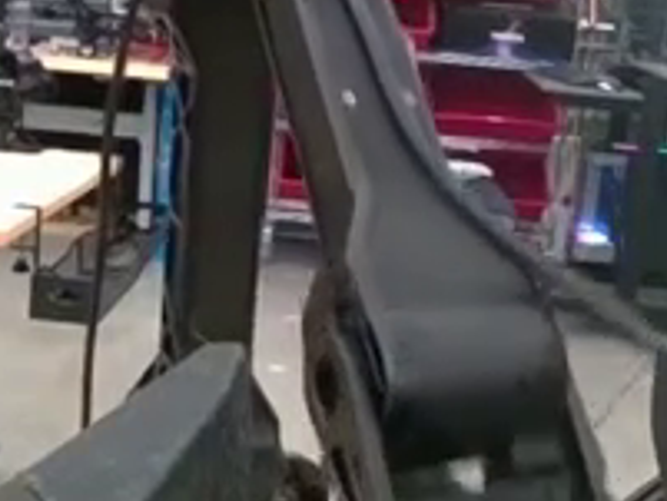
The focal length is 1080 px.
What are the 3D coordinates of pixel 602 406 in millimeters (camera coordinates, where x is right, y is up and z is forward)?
(870, -501, 3468)

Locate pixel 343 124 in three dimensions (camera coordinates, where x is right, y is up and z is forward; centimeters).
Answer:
(0.4, 4.3, 36.0)

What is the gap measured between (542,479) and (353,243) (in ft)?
0.293

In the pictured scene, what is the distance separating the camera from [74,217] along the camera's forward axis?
2125 millimetres

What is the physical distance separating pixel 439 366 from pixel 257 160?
221 mm

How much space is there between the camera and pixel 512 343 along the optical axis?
0.318 m

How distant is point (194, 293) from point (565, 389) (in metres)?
0.238

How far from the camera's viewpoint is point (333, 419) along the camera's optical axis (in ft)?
1.041

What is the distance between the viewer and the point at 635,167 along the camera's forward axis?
12.861 ft

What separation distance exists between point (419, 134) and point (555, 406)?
0.104m

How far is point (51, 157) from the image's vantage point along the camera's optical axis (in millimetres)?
2370

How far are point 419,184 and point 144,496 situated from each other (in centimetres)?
28.6

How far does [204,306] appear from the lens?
1.710ft

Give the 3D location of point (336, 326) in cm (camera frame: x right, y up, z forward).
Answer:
(0.1, -2.2, 31.8)

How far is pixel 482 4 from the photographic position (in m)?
4.580

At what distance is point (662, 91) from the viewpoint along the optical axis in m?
3.872

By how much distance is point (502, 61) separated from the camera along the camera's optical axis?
14.322 ft
